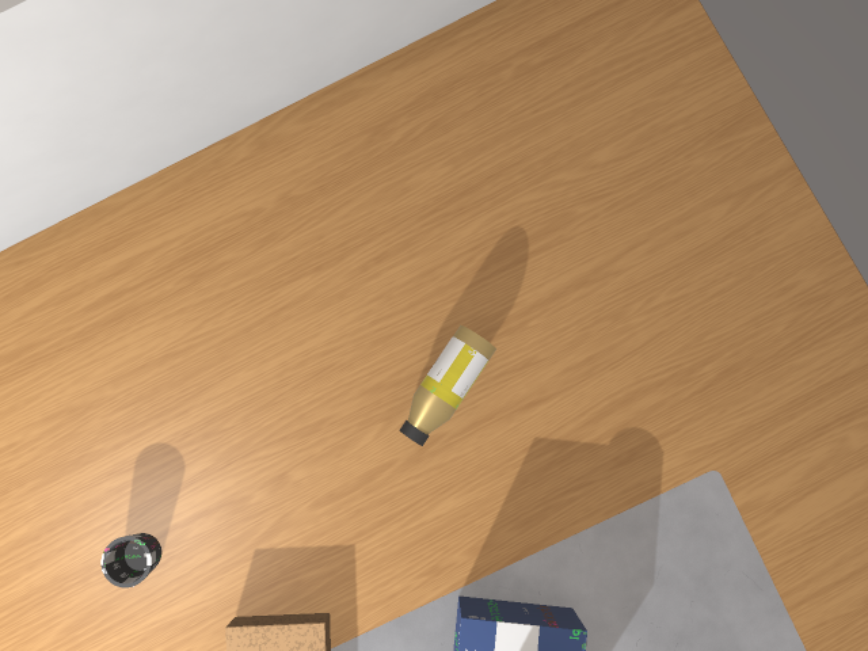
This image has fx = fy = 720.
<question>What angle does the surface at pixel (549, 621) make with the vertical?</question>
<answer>1 degree</answer>
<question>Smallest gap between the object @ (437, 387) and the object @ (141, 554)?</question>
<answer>0.280 metres</answer>
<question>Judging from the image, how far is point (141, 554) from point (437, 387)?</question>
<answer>0.363 metres</answer>
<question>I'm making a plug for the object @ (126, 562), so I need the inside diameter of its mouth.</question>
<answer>0.043 metres</answer>
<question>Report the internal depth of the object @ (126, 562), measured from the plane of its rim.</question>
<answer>0.037 metres</answer>
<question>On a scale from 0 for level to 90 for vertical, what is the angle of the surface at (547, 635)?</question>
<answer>1 degree</answer>
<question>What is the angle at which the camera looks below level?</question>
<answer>85 degrees</answer>
